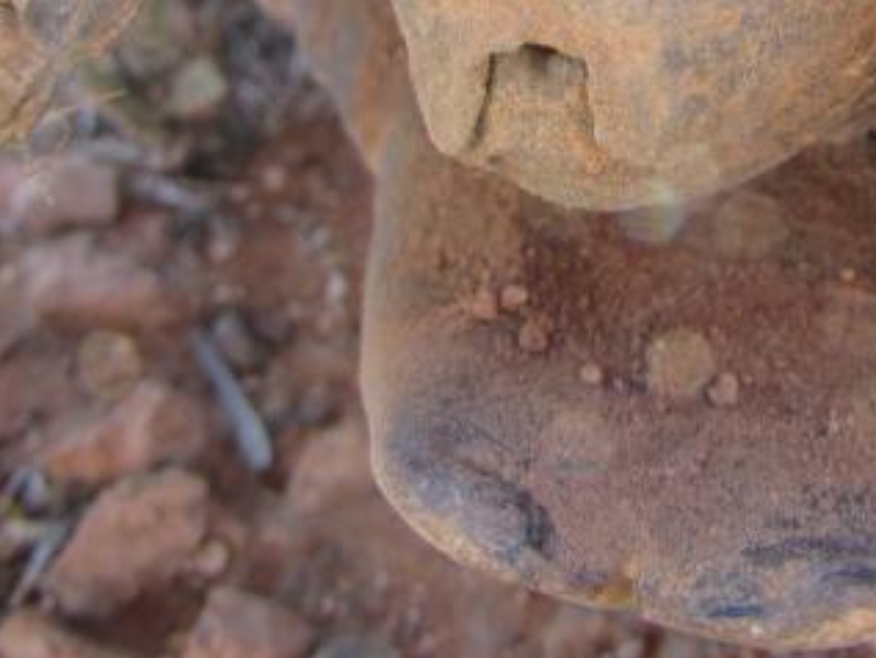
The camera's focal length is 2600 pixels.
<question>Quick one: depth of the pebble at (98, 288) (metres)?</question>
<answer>Looks like 0.204 m.</answer>
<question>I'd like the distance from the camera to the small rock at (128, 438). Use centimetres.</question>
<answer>It's roughly 19.0 cm from the lens.</answer>
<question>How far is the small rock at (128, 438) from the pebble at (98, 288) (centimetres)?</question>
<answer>Around 1.7 cm, point to point.</answer>
